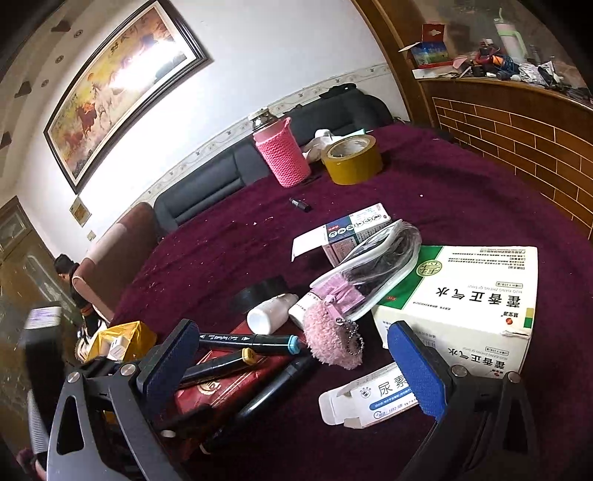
pixel of the pink fluffy keychain ... [330, 333]
the markers located at [248, 342] z distance from camera ... 175 millimeters.
pixel of the pink-sleeved flask ... [282, 152]
lens-to-small white box located at [371, 400] distance ... 118 millimeters.
